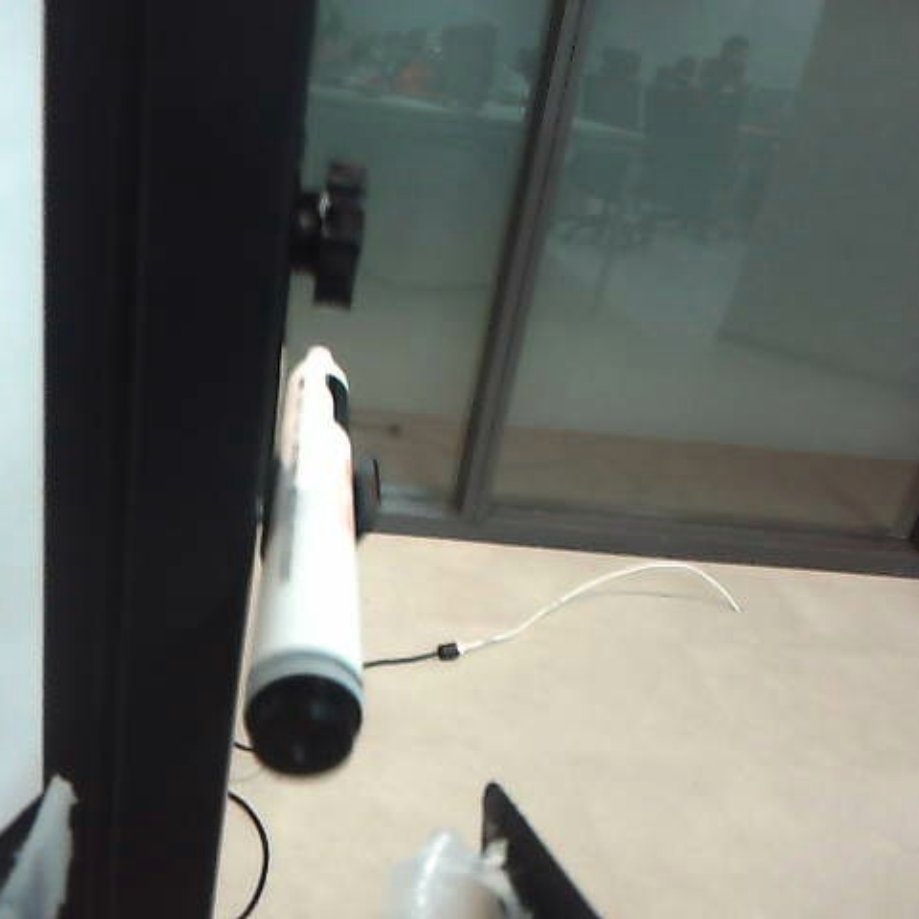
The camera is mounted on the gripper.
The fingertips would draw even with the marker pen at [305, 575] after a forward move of 0.035 meters.
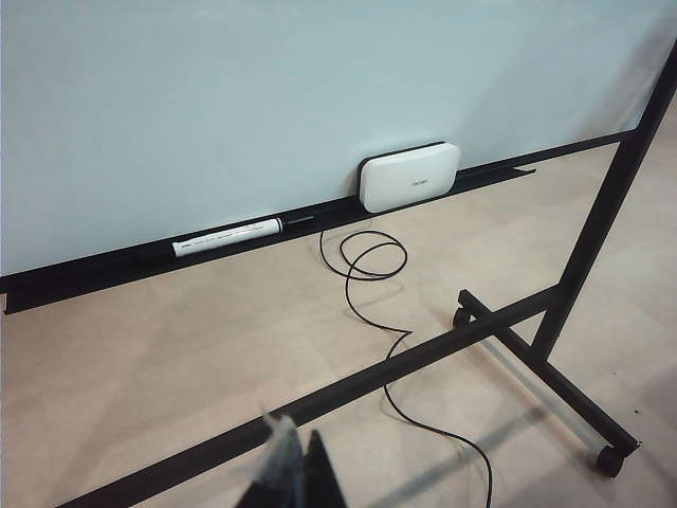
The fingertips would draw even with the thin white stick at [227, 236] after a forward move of 0.355 meters.
